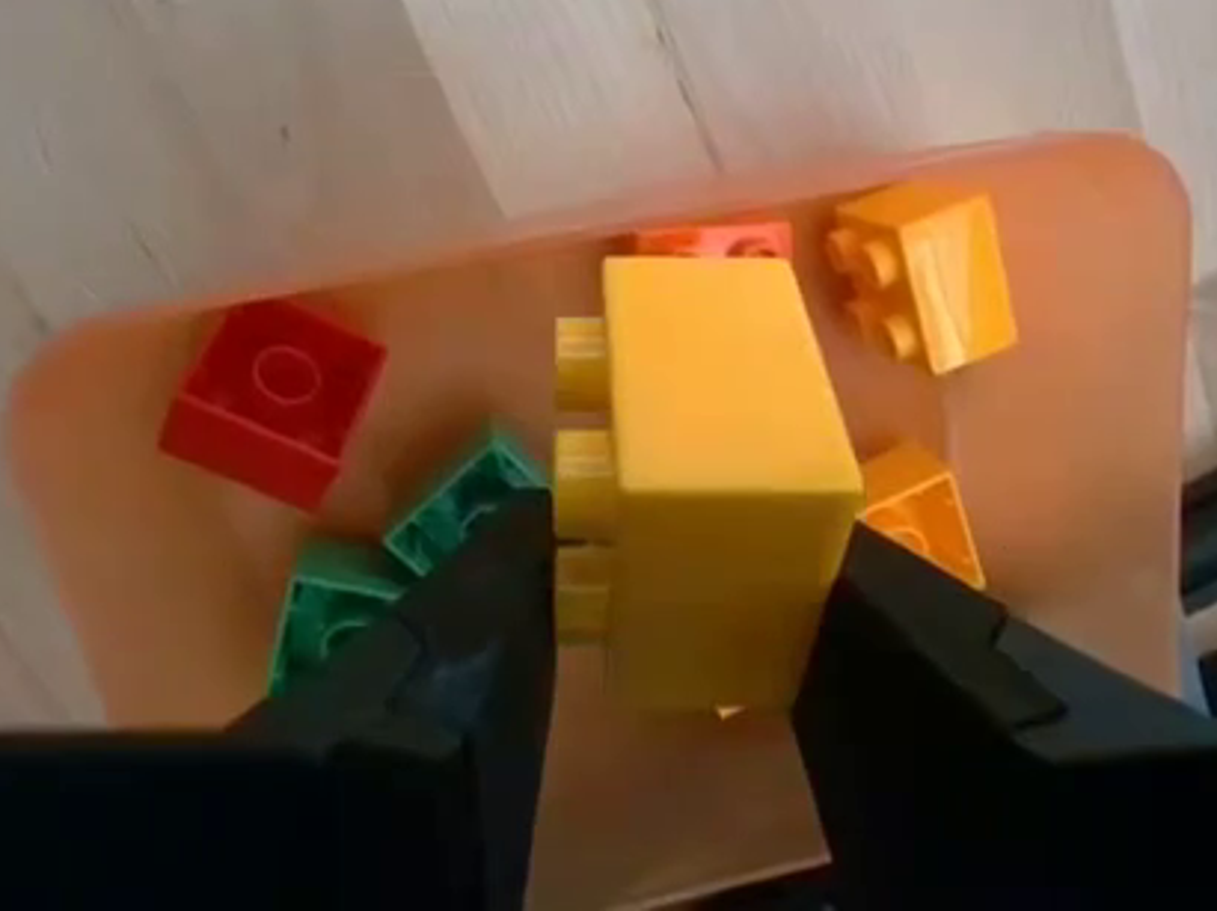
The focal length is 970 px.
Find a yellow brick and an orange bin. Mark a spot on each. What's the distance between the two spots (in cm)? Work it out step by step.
Yellow brick: pixel (915, 247), depth ≈ 18.5 cm
Orange bin: pixel (678, 808), depth ≈ 22.9 cm
Gap in the image plane ≈ 13.4 cm
Depth gap = 22.9 - 18.5 = 4.4 cm
Distance = sqrt(gap in the image plane^2 + depth gap^2) = sqrt(13.4^2 + 4.4^2) = 14.1 cm
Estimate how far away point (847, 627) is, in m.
0.083
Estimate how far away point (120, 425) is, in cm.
20.6
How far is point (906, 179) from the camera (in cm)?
20.0
